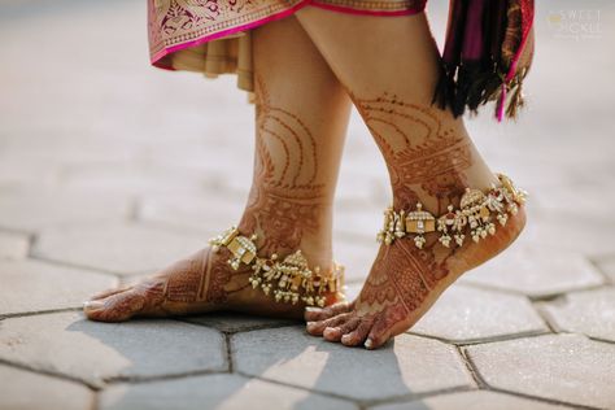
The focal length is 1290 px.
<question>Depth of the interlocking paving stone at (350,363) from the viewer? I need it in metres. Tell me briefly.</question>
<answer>It's roughly 1.18 m from the lens.</answer>
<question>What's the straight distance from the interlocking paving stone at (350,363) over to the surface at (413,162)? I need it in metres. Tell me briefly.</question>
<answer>They're about 0.20 m apart.</answer>
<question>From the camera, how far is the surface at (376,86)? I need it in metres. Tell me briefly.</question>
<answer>It's 1.17 m away.</answer>
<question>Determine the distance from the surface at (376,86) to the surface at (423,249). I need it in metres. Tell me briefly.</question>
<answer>Approximately 0.16 m.</answer>
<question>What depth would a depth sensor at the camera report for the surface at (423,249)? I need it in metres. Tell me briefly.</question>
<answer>1.22 m, roughly.</answer>
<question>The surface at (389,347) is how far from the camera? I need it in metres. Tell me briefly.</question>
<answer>Close to 1.23 m.</answer>
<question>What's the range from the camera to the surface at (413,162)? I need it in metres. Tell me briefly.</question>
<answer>Depth: 1.20 m.</answer>
